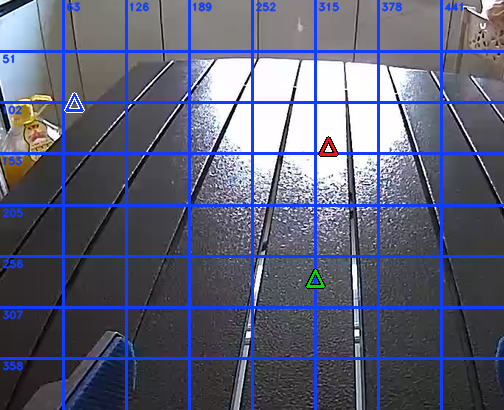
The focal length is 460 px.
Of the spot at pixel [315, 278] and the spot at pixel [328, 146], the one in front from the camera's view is the spot at pixel [315, 278].
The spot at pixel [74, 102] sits 183.4 centimetres from the camera.
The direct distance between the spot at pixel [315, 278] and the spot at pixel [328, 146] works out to 16.8 centimetres.
